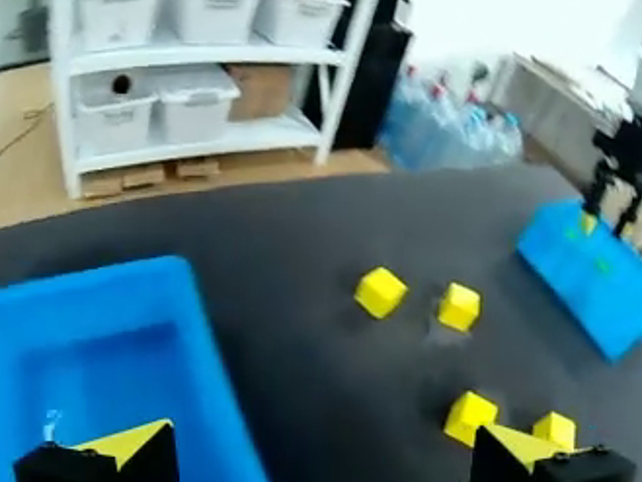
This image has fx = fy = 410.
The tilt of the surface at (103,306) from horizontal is 88 degrees.
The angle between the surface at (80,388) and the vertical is 89 degrees.
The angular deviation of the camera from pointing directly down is 49 degrees.
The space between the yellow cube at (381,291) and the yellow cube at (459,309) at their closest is 4.6 cm.
